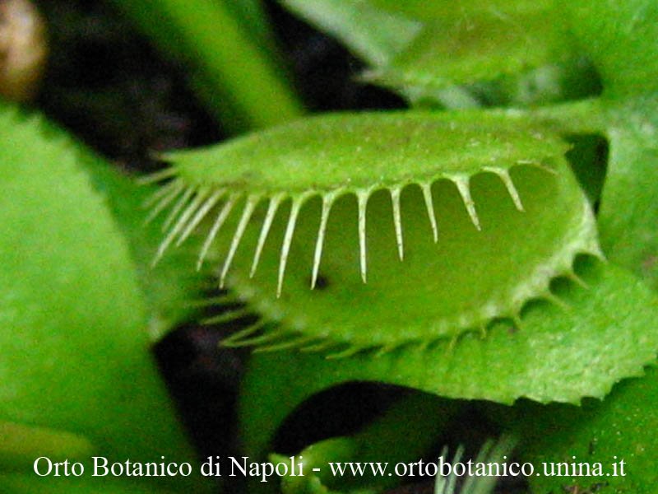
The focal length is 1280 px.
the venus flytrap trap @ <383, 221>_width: 1.2 centimetres
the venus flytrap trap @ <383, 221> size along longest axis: 2.2 centimetres
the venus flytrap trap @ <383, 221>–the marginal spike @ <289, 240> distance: 0.7 centimetres
